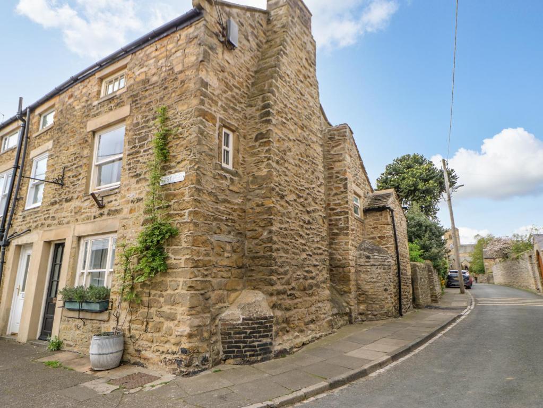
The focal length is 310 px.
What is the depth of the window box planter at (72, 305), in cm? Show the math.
Edges: (63, 305), (80, 305)
Physical size ≈ 34.8 cm
Apparent size = 80 - 63 = 17 px
Distance from the camera = focal length × physical size / apparent size = 310 × 34.8 / 17 = 634.6 cm
